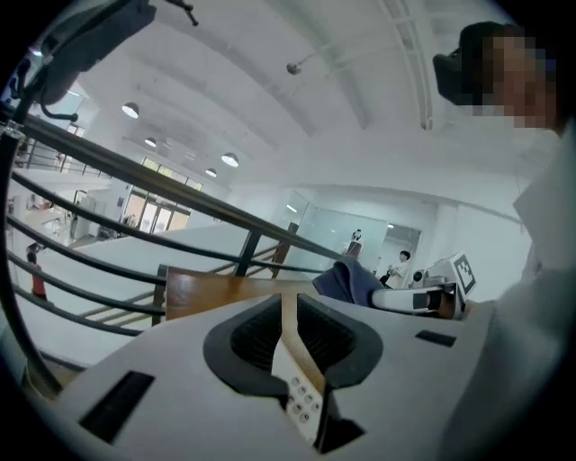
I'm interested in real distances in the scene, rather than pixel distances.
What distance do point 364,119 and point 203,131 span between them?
5.88m

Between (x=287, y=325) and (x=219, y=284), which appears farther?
(x=219, y=284)

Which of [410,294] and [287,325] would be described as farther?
[287,325]

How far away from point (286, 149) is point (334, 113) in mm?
2255

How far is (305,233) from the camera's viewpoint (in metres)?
6.26

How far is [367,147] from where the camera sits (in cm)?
280.5

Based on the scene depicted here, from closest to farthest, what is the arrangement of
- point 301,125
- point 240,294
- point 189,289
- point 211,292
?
1. point 189,289
2. point 211,292
3. point 240,294
4. point 301,125

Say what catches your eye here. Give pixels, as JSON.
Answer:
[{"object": "black railing", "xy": [135, 234]}, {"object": "cloth", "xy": [351, 280]}]

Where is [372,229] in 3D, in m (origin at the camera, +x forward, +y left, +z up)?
(4.623, -3.073, 0.066)

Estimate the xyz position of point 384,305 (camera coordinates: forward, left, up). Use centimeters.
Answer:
(12.8, -11.1, -8.7)

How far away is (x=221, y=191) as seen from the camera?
22.132 feet

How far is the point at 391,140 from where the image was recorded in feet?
7.98

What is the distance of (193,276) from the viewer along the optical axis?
1.412ft

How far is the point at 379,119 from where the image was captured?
8.279ft

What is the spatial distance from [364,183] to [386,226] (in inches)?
105.65

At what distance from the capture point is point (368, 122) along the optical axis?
111.62 inches

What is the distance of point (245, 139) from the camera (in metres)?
4.75

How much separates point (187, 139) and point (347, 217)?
26.104ft
